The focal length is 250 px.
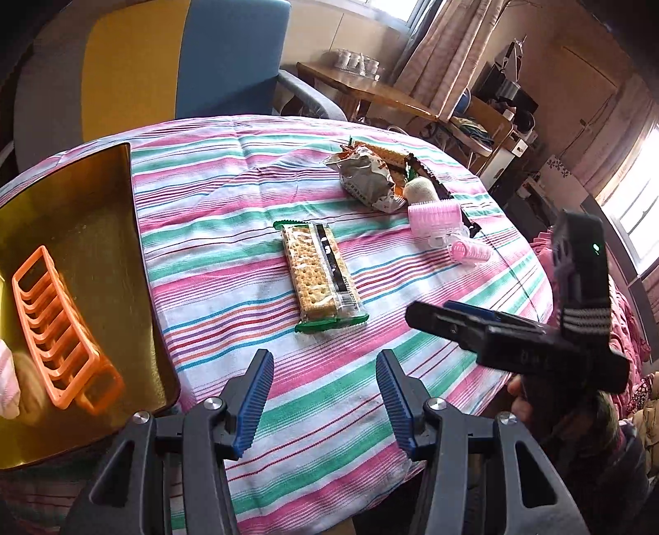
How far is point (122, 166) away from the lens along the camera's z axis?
0.192 metres

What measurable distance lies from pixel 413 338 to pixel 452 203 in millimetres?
163

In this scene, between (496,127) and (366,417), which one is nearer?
(366,417)

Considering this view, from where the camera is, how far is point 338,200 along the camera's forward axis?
0.299 meters

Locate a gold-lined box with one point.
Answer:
[82, 230]

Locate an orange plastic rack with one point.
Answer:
[61, 329]

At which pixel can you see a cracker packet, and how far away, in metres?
(319, 275), 0.199 metres

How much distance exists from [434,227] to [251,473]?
11.50 inches

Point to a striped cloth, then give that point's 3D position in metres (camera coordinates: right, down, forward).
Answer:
[231,205], at (-0.096, -0.085, 0.241)

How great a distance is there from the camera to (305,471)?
0.429 feet

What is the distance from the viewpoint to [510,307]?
29.0 centimetres

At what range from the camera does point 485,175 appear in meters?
1.629

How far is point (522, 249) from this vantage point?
42.4cm

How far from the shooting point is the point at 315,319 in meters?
0.185

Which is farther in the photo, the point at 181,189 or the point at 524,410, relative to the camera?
the point at 181,189

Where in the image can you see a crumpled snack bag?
(366,176)

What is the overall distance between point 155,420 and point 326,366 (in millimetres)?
128

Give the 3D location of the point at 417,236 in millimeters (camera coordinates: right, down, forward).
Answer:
(113, -62, 288)

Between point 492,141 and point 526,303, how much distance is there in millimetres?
1686

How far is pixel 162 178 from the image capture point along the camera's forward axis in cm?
23.6

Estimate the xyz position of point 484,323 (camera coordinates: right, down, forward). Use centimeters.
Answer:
(8.5, 1.9, 11.4)

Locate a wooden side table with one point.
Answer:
(363, 86)

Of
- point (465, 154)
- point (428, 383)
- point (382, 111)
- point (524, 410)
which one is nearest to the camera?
point (524, 410)
